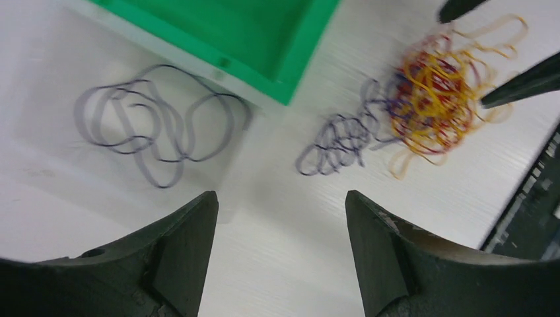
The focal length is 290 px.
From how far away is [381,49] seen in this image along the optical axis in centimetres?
28.0

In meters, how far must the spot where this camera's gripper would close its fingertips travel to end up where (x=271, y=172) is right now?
0.144

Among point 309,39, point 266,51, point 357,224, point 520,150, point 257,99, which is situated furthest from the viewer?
point 520,150

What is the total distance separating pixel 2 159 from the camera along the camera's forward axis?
0.278m

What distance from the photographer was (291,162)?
0.292 m

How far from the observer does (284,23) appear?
270 mm

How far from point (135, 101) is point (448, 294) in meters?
0.294

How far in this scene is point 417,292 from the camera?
0.069 meters

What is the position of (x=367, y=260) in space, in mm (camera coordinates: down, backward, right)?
(39, -109, 32)

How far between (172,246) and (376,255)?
0.222 ft

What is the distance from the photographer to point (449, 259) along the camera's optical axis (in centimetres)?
6.2

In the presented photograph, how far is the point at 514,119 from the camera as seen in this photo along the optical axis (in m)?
0.297

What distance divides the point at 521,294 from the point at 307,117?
0.251 metres

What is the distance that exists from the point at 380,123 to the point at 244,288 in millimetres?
228

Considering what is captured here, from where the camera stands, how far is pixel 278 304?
0.314 meters

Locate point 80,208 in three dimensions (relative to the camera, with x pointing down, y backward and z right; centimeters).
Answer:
(5.0, -28.9, -20.8)

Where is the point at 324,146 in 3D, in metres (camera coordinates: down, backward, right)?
(-0.013, -0.291, 0.041)

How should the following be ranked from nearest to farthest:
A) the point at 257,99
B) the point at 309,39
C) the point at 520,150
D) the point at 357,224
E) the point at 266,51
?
the point at 357,224 → the point at 257,99 → the point at 309,39 → the point at 266,51 → the point at 520,150

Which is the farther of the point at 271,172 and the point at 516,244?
the point at 516,244

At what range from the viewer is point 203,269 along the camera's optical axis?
0.396ft

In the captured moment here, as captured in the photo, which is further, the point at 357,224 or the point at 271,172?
the point at 271,172

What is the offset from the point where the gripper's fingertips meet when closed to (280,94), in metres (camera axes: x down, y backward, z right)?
(-0.072, -0.089, -0.001)

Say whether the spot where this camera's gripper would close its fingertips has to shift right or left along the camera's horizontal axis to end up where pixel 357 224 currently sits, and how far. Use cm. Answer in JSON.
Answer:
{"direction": "right", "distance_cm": 3.3}

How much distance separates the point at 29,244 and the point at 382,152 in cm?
37.6

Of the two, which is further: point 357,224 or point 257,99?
point 257,99

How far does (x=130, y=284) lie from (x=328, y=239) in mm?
262

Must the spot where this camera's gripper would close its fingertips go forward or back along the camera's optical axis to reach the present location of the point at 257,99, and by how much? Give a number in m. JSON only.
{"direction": "forward", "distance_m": 0.074}
